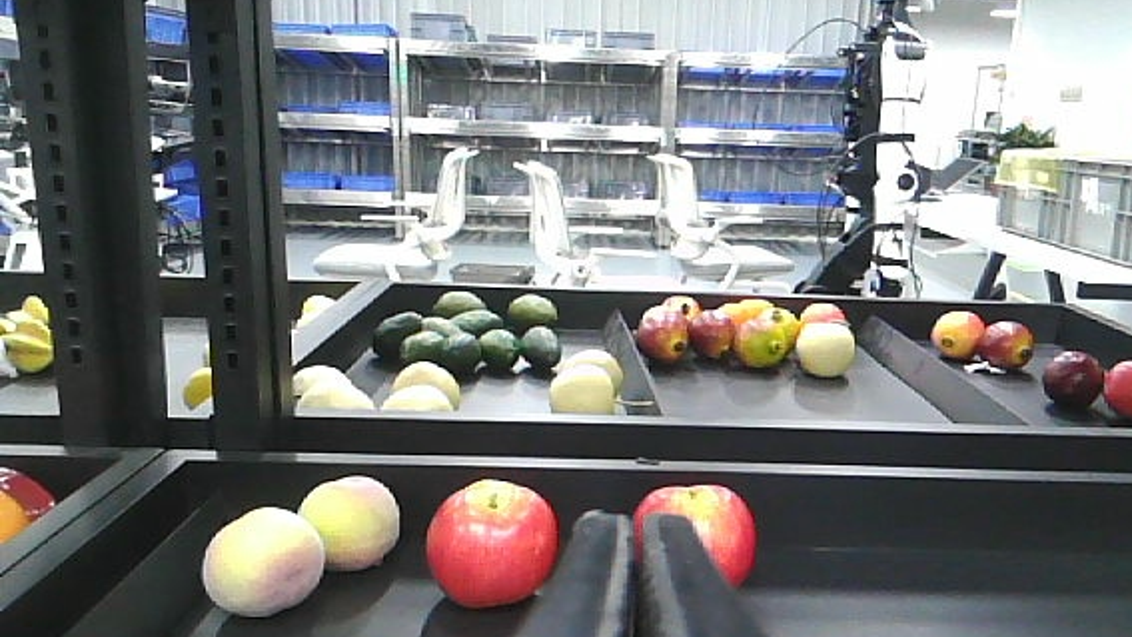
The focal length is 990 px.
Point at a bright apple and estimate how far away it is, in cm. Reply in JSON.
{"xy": [494, 530], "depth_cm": 71.5}
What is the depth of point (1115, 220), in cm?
214.6
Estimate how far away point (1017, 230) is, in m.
2.588
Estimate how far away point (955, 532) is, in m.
0.870
